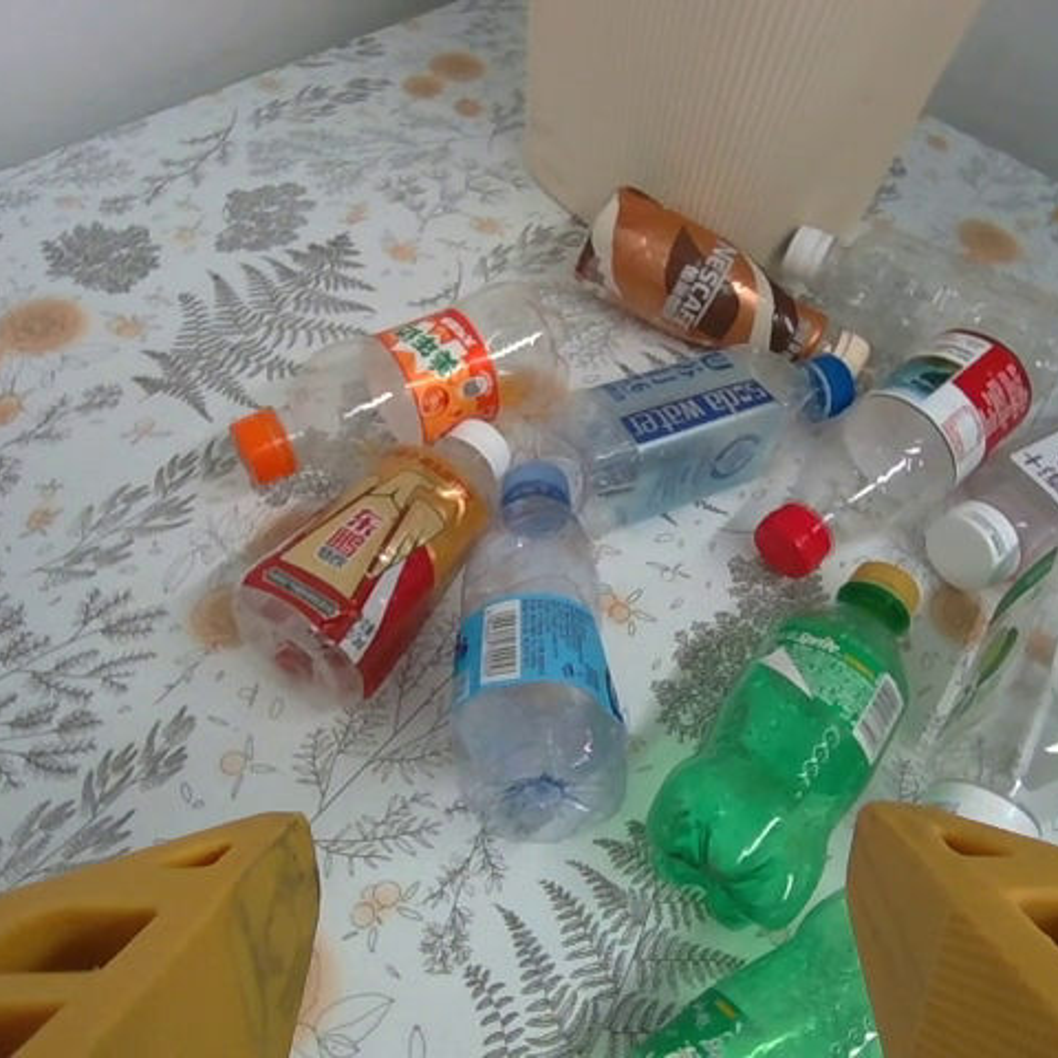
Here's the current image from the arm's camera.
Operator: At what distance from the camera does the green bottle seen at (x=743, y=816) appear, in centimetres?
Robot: I'd estimate 28.9 cm.
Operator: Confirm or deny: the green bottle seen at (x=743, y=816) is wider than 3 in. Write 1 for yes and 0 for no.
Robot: 0
